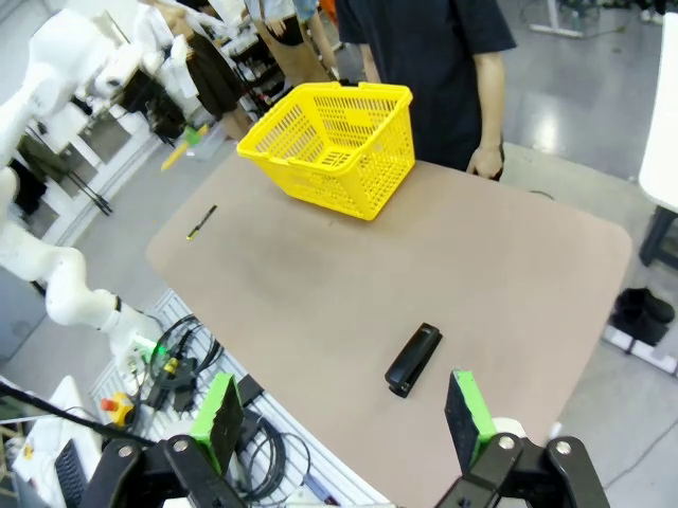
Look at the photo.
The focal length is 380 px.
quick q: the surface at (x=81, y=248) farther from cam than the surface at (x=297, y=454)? yes
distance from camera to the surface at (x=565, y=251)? 587 millimeters
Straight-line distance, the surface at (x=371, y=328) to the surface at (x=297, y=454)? 324 millimeters
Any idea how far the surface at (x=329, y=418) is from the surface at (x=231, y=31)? 2820 millimeters
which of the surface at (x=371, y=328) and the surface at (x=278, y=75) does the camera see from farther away the surface at (x=278, y=75)
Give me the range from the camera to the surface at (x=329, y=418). 599 millimeters
